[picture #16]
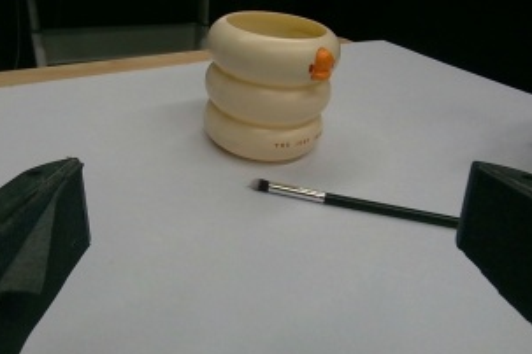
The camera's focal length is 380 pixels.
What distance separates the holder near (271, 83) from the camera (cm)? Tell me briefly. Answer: 26.9 centimeters or so.
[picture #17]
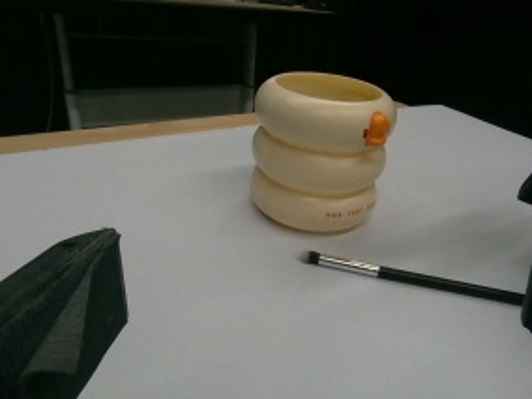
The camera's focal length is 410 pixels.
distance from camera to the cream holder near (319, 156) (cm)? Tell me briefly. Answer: Around 27.4 centimeters.
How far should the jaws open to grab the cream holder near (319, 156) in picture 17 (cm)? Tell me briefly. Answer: Best guess: 9.4 centimeters.
